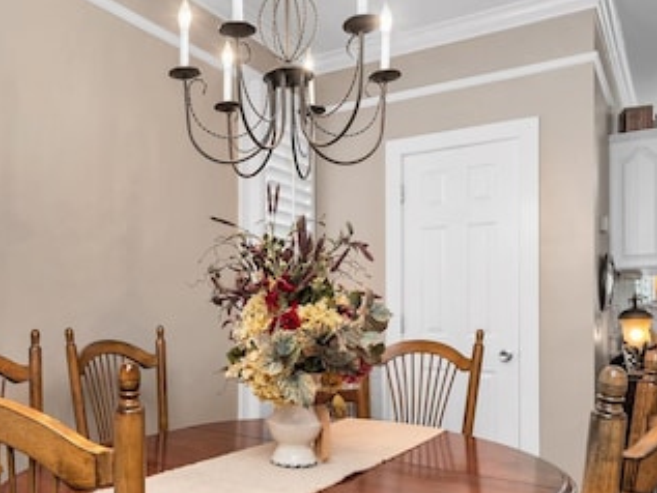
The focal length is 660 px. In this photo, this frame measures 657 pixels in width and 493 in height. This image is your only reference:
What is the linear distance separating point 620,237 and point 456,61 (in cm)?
148

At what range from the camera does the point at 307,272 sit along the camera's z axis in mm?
1633

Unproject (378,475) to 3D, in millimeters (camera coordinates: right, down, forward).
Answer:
(121, 583, 1669)

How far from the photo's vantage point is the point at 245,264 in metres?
1.73

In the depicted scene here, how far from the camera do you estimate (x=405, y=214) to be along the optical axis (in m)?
4.08

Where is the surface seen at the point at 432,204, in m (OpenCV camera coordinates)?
(0.57, -0.23, 4.01)

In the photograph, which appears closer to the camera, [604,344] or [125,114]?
[125,114]

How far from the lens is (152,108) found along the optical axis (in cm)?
299

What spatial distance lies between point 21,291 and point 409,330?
7.80 feet

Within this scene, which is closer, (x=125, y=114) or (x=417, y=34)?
(x=125, y=114)

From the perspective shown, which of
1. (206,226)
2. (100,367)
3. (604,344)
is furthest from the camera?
(604,344)

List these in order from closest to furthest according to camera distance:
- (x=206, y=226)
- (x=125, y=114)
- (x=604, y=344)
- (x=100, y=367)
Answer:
(x=100, y=367) < (x=125, y=114) < (x=206, y=226) < (x=604, y=344)

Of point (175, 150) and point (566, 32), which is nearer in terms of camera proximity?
point (175, 150)

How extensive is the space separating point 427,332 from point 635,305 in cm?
129

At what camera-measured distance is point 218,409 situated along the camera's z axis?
10.9 ft

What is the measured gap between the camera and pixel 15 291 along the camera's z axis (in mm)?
2210

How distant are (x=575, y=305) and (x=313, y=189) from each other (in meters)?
1.65

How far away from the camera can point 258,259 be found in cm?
167

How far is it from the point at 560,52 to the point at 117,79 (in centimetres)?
231

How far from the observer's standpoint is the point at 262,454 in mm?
1803

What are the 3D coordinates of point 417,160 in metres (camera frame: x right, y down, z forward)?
(0.49, -0.49, 4.07)

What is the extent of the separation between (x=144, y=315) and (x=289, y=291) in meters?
1.45

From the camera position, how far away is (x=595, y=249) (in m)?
3.65
